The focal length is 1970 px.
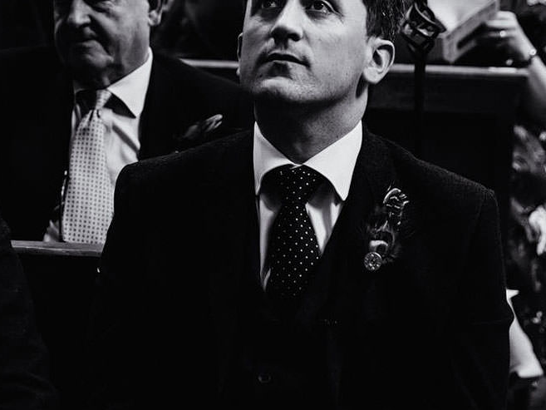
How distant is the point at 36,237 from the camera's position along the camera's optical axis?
4255 mm

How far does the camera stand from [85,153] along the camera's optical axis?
13.8 ft

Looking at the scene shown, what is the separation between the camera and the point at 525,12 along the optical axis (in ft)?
18.5

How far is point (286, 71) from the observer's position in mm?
2995

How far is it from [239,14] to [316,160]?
2.40 metres

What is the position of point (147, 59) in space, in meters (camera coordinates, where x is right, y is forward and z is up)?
(-0.27, 4.24, 0.31)

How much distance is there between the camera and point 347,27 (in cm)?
305

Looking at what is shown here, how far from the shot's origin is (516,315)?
559cm

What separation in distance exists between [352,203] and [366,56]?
24 centimetres

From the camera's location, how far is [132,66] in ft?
13.7

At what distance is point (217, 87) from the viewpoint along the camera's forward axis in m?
4.16

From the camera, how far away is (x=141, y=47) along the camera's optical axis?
165 inches

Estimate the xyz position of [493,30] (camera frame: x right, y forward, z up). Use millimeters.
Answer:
(579, 5233, 460)

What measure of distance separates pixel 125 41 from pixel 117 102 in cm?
13

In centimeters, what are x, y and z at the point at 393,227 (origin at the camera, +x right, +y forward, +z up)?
(18, 301, -3)
